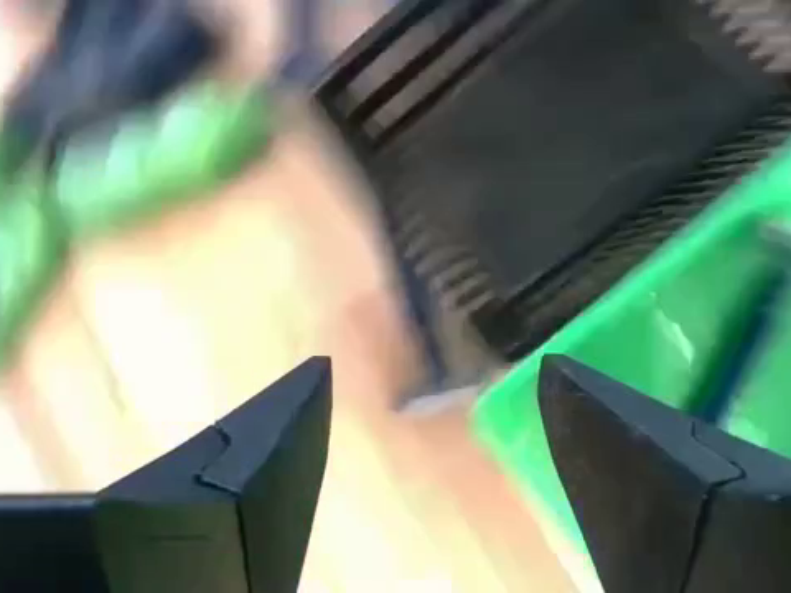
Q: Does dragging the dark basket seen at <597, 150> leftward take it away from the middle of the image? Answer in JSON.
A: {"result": "no"}
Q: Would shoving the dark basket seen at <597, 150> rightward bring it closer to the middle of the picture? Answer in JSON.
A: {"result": "no"}
